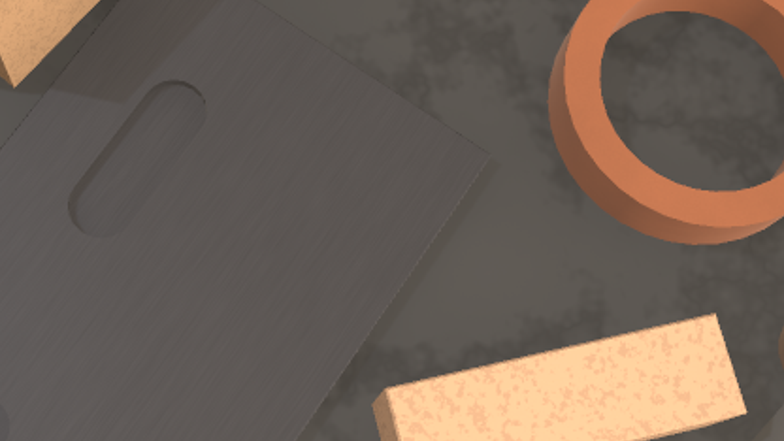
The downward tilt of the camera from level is 73 degrees.
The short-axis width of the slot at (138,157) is 2.3cm.
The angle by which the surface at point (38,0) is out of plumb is 0 degrees.
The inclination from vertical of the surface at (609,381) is 90 degrees.
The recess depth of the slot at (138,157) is 0.5cm.
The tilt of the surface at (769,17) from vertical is 1 degree.
